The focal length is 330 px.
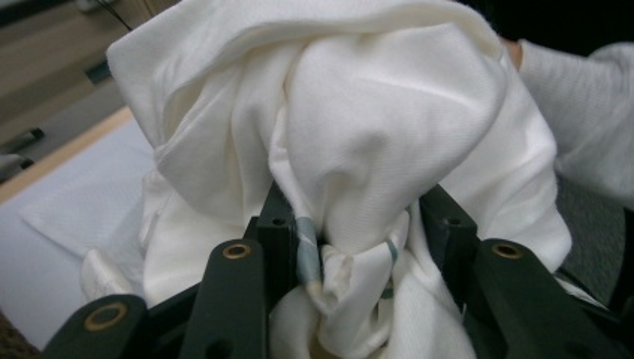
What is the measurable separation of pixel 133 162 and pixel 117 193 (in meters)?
0.05

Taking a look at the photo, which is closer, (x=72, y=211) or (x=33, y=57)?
(x=72, y=211)

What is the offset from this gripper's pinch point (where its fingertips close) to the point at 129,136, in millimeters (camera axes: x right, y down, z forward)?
(-269, -67, 332)

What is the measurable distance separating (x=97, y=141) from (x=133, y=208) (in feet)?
0.61

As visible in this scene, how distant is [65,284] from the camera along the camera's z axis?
28.6cm

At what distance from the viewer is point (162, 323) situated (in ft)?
0.20

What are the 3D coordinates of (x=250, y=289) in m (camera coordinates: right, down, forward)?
(-0.012, 0.020, 0.059)

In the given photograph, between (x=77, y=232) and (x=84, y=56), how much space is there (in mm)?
1308

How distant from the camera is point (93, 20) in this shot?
127.2 centimetres

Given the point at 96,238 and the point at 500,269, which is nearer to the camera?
the point at 500,269

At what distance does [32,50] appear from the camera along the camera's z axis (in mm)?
1163

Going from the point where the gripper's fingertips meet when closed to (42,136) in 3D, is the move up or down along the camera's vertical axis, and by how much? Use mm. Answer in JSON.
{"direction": "up", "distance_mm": 247}

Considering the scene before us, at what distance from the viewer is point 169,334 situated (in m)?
0.06

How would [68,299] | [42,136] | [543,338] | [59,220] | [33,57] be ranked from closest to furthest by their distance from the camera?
[543,338] → [68,299] → [59,220] → [33,57] → [42,136]

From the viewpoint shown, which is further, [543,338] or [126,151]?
[126,151]

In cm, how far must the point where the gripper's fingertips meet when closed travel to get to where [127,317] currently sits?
7.4

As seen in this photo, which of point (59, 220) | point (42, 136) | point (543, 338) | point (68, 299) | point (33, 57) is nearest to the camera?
point (543, 338)

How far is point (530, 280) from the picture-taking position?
0.196ft

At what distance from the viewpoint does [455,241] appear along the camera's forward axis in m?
0.07

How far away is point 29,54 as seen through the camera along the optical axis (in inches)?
45.76

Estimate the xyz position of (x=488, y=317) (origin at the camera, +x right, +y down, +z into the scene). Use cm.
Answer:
(3.4, 2.8, 6.4)

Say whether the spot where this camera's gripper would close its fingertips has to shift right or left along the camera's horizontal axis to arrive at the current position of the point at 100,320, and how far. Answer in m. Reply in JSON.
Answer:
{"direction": "left", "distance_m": 0.046}

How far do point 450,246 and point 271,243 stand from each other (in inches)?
1.66

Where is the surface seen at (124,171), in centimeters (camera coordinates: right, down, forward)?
(-23.3, -1.0, 39.1)

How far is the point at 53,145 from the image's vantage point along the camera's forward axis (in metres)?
1.70

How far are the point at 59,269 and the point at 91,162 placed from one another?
0.17m
